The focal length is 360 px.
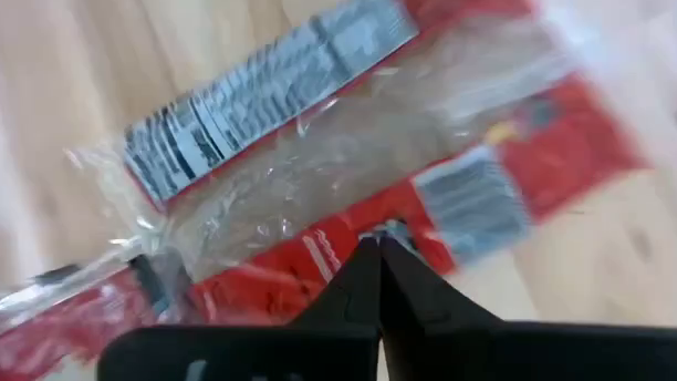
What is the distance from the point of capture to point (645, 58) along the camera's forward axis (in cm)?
13.4

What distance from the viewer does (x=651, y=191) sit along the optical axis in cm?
13.1

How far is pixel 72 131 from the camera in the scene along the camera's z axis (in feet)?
0.50

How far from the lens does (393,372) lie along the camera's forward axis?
0.08 meters

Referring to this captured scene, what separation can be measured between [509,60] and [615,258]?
8.4 cm

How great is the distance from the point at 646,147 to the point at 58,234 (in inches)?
9.24

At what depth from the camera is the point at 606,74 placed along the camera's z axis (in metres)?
0.14

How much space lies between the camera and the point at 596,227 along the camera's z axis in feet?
0.43

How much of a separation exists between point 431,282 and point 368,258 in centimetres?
1.8

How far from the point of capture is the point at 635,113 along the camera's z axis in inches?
5.25

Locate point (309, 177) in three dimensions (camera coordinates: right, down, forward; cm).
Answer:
(-1.1, -0.5, 14.1)

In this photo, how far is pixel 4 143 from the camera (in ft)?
0.50

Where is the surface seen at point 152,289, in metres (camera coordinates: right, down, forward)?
(-0.073, 0.039, 0.140)

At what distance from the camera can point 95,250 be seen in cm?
14.6

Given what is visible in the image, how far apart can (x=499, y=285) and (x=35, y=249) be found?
0.19 m

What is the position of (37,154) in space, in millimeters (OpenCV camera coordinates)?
(-128, -15, 152)

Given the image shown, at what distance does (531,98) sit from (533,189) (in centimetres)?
3.5

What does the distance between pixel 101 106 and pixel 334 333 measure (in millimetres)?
161
